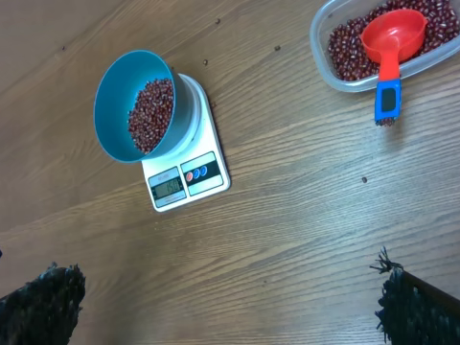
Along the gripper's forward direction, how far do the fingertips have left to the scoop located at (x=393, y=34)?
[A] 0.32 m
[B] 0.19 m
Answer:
[A]
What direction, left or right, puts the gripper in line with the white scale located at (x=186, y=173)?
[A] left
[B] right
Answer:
[A]
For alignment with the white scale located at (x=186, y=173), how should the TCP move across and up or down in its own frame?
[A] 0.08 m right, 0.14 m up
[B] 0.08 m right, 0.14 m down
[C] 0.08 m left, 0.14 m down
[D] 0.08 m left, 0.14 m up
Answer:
[C]
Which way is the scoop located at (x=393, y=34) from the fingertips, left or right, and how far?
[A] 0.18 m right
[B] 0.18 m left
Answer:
[A]
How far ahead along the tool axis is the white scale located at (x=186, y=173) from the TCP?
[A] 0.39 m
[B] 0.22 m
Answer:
[A]
